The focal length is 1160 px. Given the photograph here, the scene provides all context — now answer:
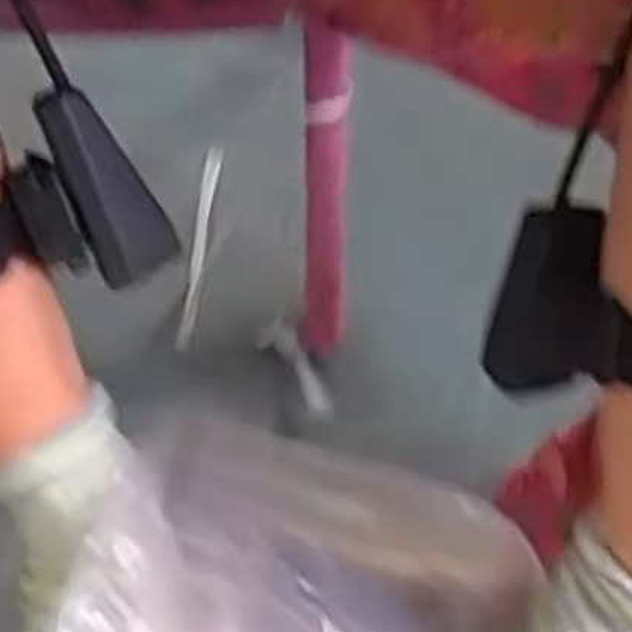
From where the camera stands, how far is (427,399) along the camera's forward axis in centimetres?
77.5

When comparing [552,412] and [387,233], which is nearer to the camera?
[552,412]

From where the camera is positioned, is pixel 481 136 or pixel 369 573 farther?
pixel 481 136

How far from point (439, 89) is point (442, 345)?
187mm

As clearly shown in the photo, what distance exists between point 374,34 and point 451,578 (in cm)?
22.4

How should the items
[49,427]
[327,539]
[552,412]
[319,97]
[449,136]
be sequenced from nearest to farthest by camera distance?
[49,427], [327,539], [319,97], [552,412], [449,136]

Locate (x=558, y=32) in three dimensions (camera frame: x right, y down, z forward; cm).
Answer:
(9.1, -10.7, 43.3)

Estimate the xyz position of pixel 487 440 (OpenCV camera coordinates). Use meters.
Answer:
(0.111, 0.080, 0.750)

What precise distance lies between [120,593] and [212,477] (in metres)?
0.089

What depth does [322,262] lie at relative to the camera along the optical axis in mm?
718

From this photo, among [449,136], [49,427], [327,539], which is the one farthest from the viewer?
[449,136]

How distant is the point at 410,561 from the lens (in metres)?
0.443

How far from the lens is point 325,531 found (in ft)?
1.468

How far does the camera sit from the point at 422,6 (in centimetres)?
45.8

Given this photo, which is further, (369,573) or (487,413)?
(487,413)

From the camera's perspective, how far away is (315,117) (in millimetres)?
684

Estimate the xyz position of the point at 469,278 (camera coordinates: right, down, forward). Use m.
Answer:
(0.106, -0.026, 0.796)

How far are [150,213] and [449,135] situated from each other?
453mm

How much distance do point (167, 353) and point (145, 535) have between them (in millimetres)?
386

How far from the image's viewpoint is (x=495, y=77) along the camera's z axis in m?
0.465

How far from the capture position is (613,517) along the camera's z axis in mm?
396

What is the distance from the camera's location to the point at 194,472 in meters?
0.462

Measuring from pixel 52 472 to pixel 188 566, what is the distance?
0.056m
